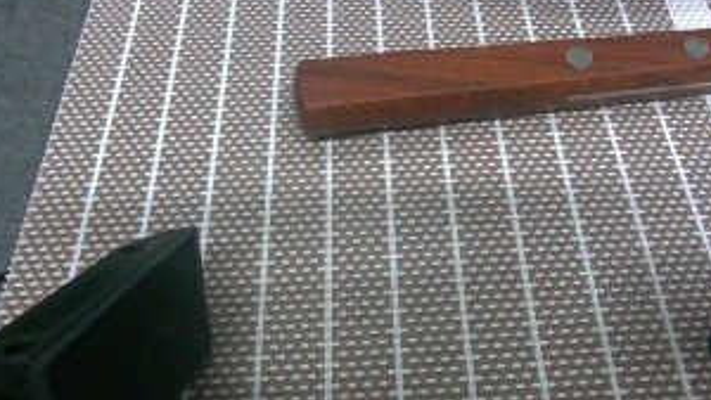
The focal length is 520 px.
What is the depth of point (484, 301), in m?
0.100
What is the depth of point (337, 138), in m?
0.118
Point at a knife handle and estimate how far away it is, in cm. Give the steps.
Position in the image: (404, 88)
Edges: (513, 46), (519, 112)
Span in the image = √((519 - 513)² + (112 - 46)²) = 66 px
Actual span ≈ 1.5 cm
Distance from the camera = focal length × actual span / span in the image = 520 × 1.5 / 66 = 11.8 cm
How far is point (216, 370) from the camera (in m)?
0.094
